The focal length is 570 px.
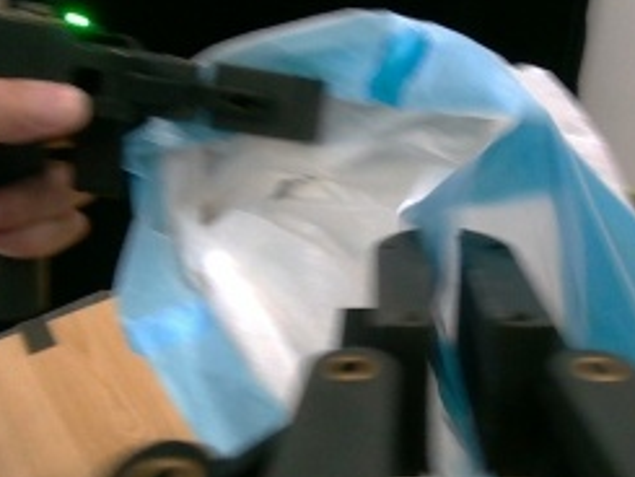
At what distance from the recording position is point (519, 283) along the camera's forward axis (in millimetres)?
83

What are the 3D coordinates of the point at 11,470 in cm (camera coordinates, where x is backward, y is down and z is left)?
(-38.9, 15.0, 19.5)

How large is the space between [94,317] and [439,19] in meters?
1.282

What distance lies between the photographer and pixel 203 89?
7.61 inches

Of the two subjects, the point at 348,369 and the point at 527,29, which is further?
the point at 527,29

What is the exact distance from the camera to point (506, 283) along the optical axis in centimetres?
8.3

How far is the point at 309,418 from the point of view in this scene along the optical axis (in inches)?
2.32

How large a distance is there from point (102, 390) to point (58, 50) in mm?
323

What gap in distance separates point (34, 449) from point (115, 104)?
0.306 meters

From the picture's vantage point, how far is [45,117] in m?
0.186

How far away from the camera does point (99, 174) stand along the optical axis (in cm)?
20.8

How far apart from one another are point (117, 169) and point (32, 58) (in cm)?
4.2

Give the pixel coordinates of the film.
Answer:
[387, 180]

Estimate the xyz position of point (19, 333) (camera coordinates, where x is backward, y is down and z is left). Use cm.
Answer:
(-52.0, 8.2, 25.4)

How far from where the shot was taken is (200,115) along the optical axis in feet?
0.642

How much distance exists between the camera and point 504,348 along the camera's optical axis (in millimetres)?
72

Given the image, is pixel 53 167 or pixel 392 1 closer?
pixel 53 167

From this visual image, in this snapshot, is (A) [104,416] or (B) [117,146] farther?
(A) [104,416]
